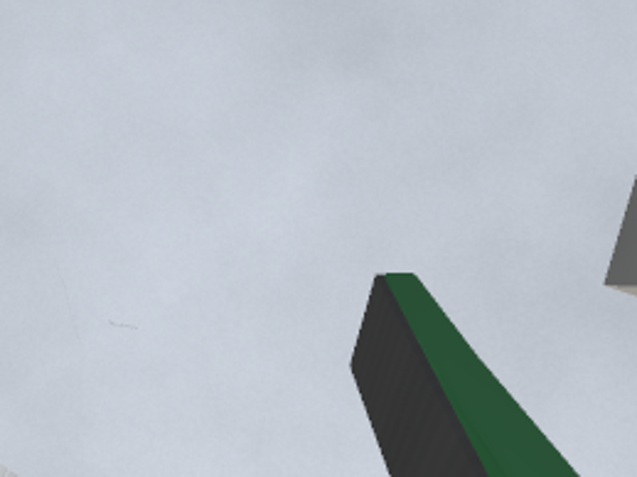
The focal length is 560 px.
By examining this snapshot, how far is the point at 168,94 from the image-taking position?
0.408 feet

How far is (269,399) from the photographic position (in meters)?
0.123

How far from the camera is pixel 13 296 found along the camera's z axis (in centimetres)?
11.6

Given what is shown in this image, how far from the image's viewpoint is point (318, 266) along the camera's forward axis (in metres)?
0.126

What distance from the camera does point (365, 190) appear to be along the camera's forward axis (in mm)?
129

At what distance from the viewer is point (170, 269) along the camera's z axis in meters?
0.122

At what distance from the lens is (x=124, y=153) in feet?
0.400

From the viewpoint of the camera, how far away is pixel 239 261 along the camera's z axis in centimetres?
12.4
